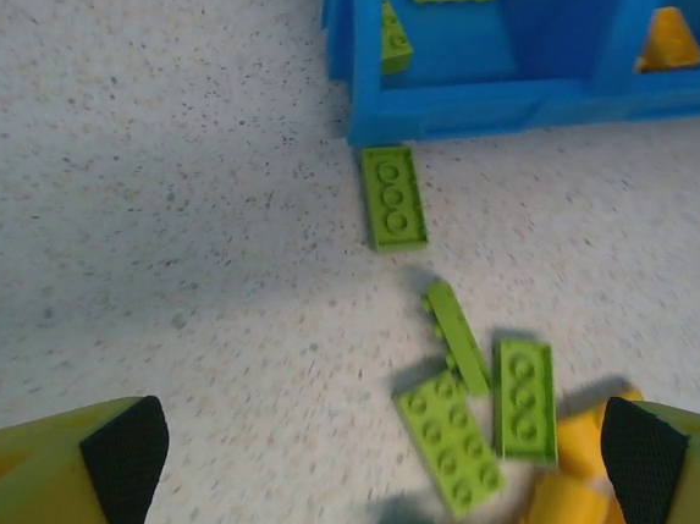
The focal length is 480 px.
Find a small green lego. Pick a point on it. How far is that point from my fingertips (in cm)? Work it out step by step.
Where the fingertips would meet: pixel (383, 424), depth ≈ 9.3 cm
Small green lego: pixel (525, 408), depth ≈ 26.0 cm
Ahead = object depth - fingertip depth = 26.0 - 9.3 = 16.7 cm
Right of the fingertips ≈ 8.0 cm
Down from the fingertips ≈ 5.3 cm
Straight-line distance = √(ahead² + right² + down²) = √(16.7² + 8.0² + 5.3²) = 19.3 cm
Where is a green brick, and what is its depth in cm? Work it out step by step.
Pixel: (457, 454)
Opposite edges: (422, 385), (481, 503)
Span in the image = √((481 - 422)² + (503 - 385)²) = 132 px
Physical span ≈ 6.4 cm
Distance from the camera = focal length × physical span / span in the image = 480 × 6.4 / 132 = 23.3 cm
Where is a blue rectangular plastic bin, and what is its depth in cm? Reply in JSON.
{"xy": [541, 55], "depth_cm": 31.3}
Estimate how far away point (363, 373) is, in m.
0.26
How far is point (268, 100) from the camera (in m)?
0.30
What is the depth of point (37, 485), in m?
0.06
